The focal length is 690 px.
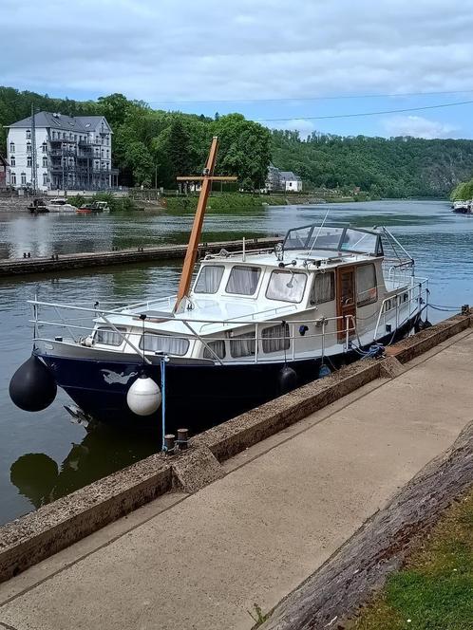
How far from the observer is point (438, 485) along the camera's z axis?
6.13 meters

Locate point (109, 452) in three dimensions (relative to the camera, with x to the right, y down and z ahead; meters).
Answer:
(-2.18, 2.36, 11.79)

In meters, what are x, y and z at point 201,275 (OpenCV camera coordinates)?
(-0.74, -0.85, 14.74)

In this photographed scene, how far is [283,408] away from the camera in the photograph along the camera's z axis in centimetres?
916

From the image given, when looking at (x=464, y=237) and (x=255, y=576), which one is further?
(x=464, y=237)

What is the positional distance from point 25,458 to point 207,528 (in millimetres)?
6012

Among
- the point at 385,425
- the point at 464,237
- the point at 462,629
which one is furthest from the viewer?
the point at 464,237

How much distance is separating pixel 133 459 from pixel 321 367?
411 centimetres

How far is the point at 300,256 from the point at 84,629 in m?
11.5

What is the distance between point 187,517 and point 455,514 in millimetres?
2490

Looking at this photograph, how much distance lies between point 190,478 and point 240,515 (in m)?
0.79

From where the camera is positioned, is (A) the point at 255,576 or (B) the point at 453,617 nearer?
(B) the point at 453,617

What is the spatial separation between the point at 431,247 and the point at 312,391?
4554 cm

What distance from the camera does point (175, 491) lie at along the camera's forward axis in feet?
23.3

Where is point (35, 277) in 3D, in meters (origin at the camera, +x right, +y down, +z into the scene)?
(-9.71, -1.81, 33.19)

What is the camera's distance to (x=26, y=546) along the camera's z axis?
5621 millimetres

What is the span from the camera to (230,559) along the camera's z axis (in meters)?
5.80

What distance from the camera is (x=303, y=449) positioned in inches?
327

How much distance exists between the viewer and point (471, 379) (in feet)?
38.5

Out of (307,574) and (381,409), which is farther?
(381,409)

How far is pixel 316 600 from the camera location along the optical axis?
14.8ft

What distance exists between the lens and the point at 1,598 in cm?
520

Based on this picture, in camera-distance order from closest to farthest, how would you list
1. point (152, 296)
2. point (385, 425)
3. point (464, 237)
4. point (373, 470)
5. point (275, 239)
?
point (373, 470) → point (385, 425) → point (152, 296) → point (275, 239) → point (464, 237)
